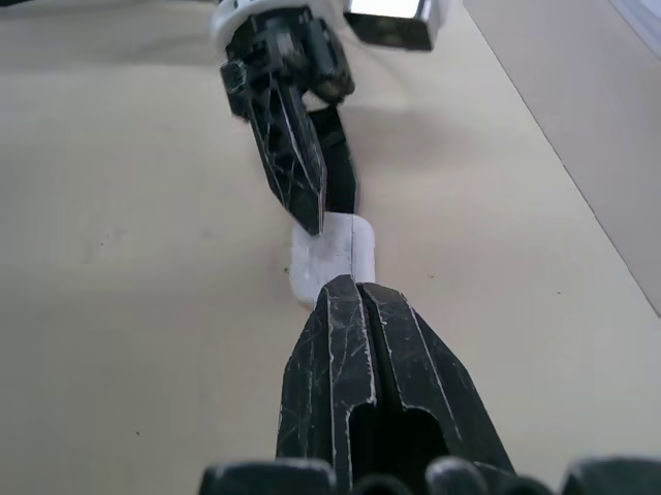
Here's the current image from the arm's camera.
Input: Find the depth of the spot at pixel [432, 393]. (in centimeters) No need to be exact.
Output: 6 cm
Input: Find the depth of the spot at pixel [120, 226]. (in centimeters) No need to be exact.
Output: 20 cm
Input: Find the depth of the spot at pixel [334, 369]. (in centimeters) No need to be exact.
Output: 6 cm
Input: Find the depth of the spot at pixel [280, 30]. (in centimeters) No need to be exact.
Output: 18 cm
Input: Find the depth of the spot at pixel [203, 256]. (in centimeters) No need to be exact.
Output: 20 cm
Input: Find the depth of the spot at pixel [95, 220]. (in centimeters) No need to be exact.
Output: 20 cm
